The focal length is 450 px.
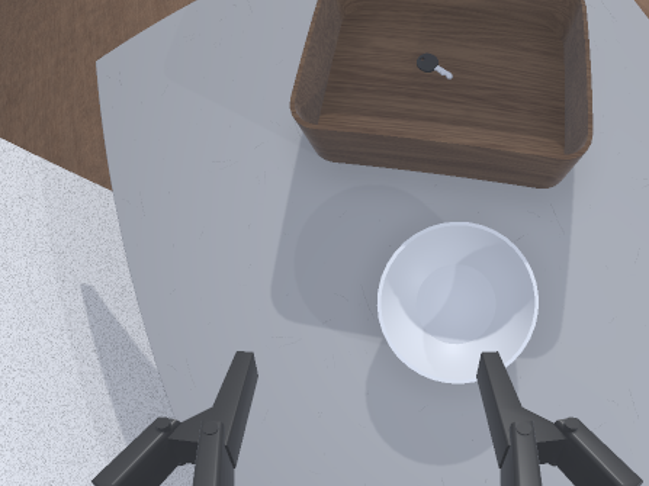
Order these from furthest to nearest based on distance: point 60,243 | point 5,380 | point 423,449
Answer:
point 60,243, point 5,380, point 423,449

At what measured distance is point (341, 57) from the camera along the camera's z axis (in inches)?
17.12

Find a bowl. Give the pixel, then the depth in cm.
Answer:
[456,301], 36.5 cm

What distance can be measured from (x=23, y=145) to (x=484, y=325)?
5.956 ft

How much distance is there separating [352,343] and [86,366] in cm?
44.9

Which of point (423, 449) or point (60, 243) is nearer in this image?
point (423, 449)

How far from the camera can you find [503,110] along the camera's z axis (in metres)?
0.387

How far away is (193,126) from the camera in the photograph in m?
0.463

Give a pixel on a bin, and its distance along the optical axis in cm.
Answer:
[487,97], 39.3 cm

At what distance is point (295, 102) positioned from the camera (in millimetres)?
357

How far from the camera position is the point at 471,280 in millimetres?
366

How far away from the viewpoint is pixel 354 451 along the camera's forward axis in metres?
0.365

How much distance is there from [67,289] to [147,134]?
1.040 feet

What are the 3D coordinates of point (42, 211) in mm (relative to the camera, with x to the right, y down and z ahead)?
(-456, -52, 633)

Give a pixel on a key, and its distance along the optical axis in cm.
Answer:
(431, 64), 40.8 cm

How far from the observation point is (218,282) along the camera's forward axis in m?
0.422

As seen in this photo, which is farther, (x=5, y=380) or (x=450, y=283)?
(x=5, y=380)

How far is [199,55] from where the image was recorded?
0.482 meters

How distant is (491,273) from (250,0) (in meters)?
0.410

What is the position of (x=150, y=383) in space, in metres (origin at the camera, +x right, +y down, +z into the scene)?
(-0.311, 0.245, 0.733)
